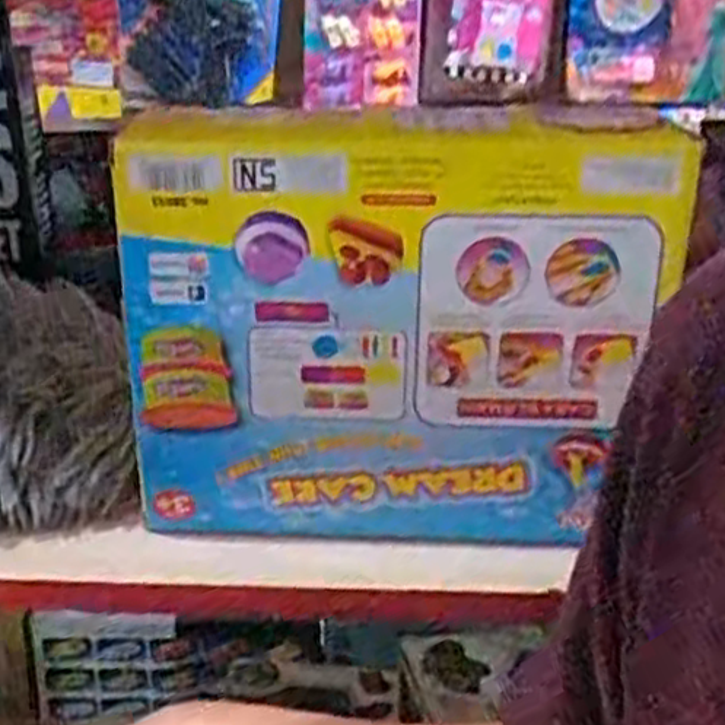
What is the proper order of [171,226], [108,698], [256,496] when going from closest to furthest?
[171,226] → [256,496] → [108,698]

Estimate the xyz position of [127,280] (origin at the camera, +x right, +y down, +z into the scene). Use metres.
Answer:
(-0.095, -0.033, 0.396)

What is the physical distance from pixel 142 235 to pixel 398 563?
17.7 centimetres

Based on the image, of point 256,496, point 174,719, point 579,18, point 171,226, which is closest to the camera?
point 174,719

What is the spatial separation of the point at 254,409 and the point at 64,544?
0.366 feet

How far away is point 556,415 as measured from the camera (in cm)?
41.5

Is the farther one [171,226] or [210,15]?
[210,15]

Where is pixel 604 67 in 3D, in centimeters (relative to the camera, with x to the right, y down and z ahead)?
(34.5, -42.1, 144.0)

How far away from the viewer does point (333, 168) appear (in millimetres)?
374

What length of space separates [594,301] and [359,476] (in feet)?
0.403

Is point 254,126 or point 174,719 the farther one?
point 254,126

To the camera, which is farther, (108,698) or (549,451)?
(108,698)

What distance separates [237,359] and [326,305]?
0.146 ft

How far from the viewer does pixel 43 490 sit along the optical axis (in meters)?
0.445

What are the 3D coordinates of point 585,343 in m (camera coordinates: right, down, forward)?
(0.088, -0.008, 0.401)

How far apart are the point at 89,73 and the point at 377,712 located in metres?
1.015

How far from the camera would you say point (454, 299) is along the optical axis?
39.3 cm

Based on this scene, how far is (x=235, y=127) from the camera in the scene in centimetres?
146.9

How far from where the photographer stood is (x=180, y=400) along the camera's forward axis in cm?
41.5

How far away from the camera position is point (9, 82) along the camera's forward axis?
474 millimetres

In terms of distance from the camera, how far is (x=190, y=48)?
1.309 metres

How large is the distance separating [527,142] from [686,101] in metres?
1.211

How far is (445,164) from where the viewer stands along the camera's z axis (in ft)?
1.227
